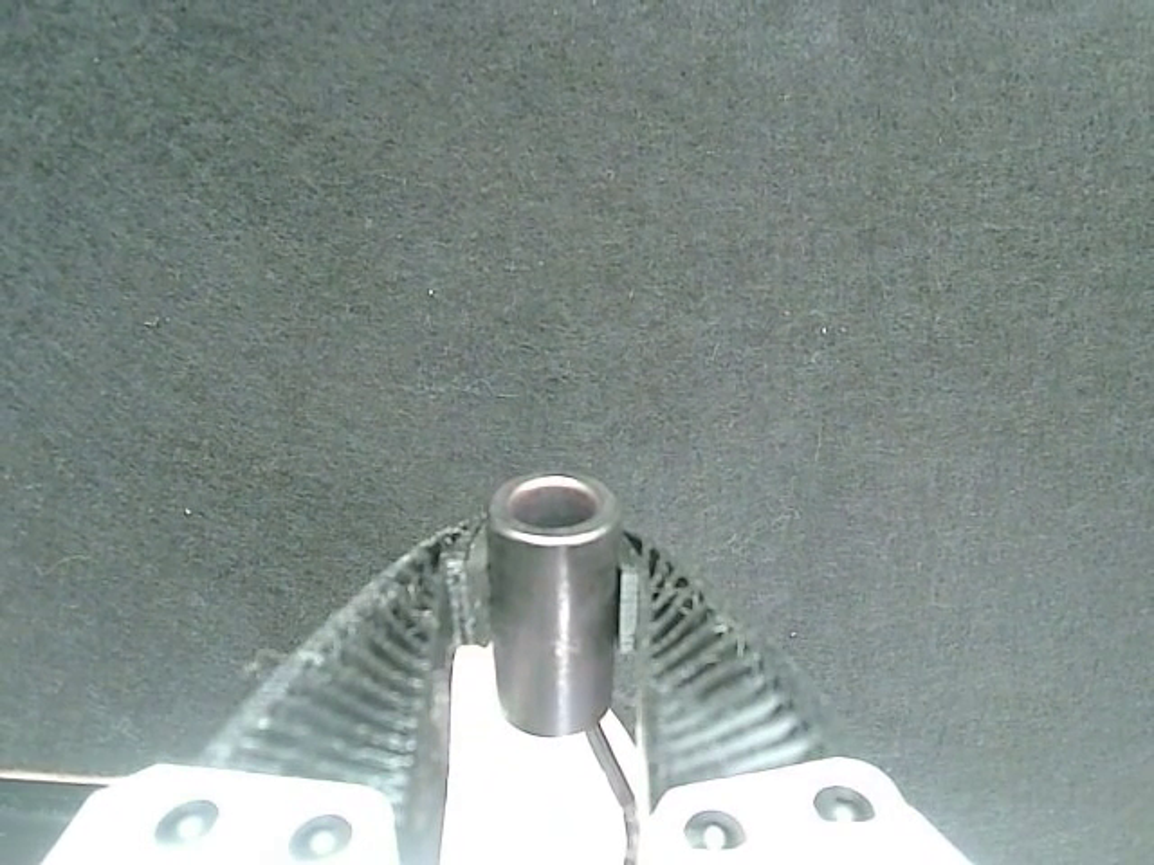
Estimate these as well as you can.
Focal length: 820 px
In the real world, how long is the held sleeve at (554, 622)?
4.1 centimeters
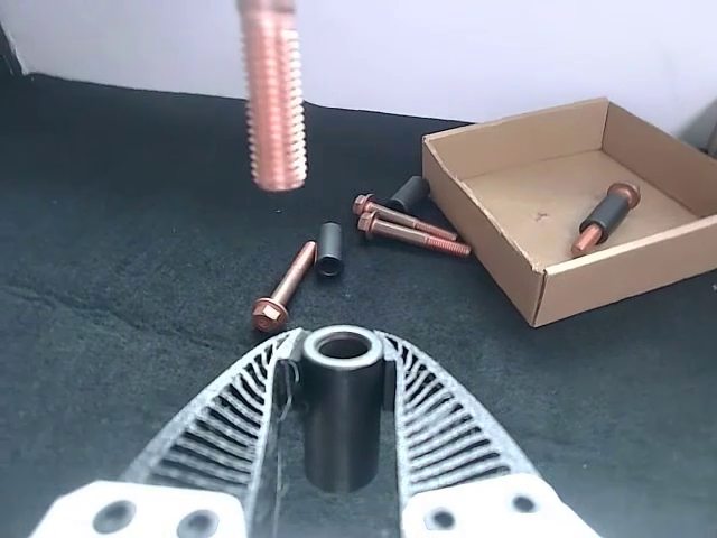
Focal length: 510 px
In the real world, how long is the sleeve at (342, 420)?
4.2 centimeters
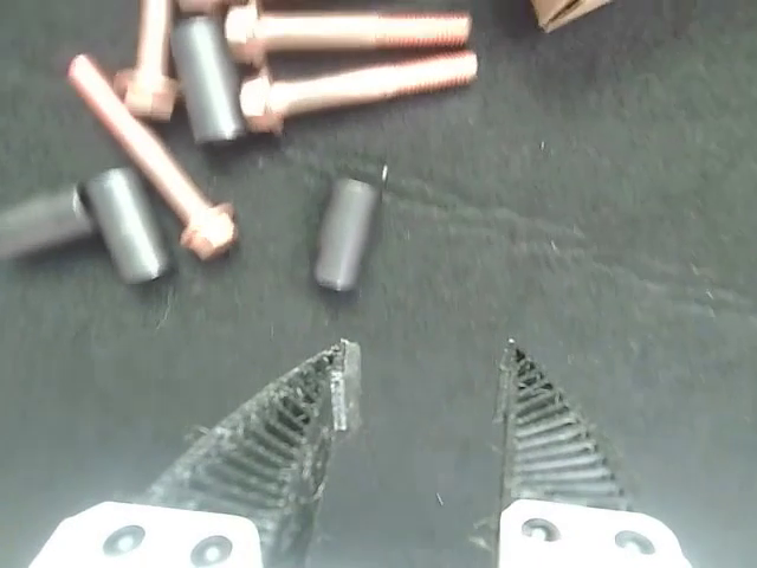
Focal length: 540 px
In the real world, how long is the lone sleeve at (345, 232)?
4.1 centimeters
